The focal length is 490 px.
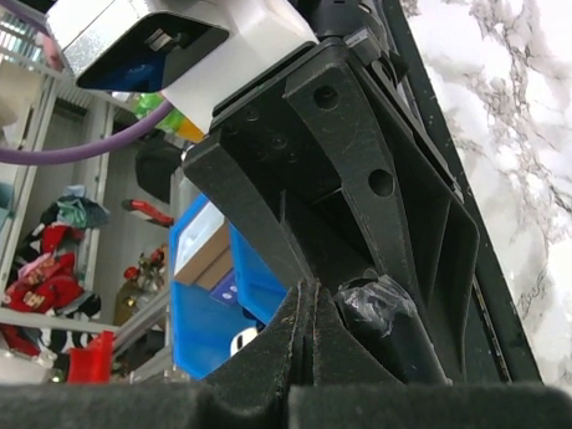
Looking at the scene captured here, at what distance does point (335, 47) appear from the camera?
0.508ft

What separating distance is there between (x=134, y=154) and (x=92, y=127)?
0.270 meters

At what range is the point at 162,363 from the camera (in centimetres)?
83.1

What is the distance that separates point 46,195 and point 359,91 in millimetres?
2592

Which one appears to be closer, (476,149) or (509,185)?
(509,185)

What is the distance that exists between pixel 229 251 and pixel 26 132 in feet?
6.951

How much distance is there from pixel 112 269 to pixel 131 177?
544 millimetres

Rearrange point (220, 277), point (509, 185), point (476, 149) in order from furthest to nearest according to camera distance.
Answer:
point (220, 277) > point (476, 149) > point (509, 185)

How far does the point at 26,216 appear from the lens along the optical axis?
2.360m

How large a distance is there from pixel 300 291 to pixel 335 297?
0.65 inches

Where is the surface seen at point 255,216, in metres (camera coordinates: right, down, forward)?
(-0.011, 0.001, 0.182)

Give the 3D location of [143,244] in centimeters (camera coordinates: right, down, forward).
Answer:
(-69.1, 14.7, 245.3)

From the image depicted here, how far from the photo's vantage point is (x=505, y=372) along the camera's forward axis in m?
0.375

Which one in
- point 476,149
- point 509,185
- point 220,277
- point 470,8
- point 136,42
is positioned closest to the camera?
point 136,42

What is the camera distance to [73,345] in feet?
6.108

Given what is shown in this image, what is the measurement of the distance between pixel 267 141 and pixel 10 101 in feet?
8.616

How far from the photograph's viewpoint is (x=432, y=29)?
1.856 feet

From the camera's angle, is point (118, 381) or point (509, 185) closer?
point (509, 185)

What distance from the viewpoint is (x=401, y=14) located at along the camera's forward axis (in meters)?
0.621

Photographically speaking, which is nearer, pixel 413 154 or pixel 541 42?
pixel 413 154

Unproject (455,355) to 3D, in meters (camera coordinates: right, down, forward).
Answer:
(0.058, 0.048, 0.162)

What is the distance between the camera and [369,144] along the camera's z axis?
0.514ft

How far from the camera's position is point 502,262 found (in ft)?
1.322
